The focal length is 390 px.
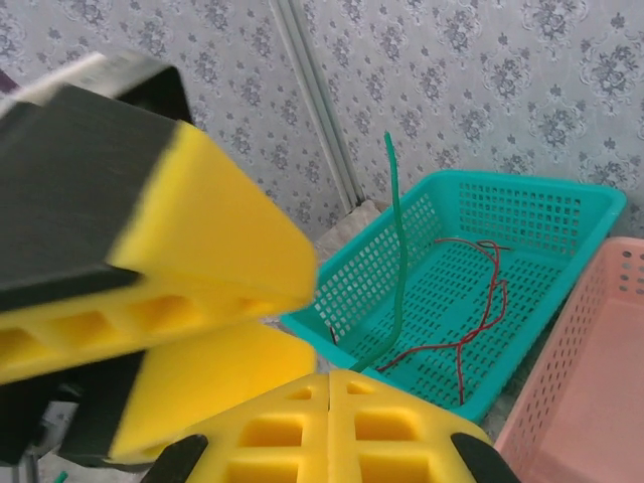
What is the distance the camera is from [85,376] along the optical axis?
0.404 ft

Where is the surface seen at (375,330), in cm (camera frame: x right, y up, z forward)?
(7.1, -12.0, 53.3)

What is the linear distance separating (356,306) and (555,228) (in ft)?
0.904

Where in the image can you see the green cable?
(403, 268)

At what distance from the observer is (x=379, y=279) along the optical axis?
0.557m

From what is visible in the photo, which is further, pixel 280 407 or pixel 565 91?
pixel 565 91

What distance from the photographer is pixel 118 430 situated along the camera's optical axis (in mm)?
112

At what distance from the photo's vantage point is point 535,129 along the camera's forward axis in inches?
19.69

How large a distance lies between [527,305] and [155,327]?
1.633ft

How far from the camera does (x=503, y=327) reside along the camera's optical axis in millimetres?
464

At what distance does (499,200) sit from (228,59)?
1.595 feet

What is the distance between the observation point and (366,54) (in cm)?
63.3

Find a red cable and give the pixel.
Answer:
(495,287)

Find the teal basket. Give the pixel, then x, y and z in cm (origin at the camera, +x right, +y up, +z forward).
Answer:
[564, 201], at (29.5, 4.9, 47.8)

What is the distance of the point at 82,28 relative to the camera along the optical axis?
0.524 metres

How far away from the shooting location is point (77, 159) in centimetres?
6.8

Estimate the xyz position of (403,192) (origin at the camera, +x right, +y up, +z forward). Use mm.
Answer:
(152, 94, 752)

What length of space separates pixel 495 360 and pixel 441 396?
0.242 ft

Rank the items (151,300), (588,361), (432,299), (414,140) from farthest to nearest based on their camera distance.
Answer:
(414,140)
(432,299)
(588,361)
(151,300)

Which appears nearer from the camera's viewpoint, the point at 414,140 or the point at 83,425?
the point at 83,425
